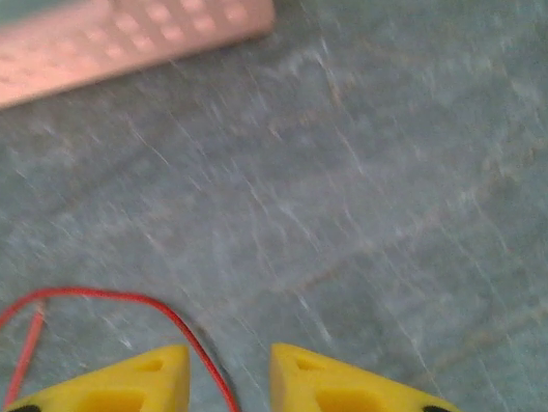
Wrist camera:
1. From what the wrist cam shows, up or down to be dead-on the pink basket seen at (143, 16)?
Up.
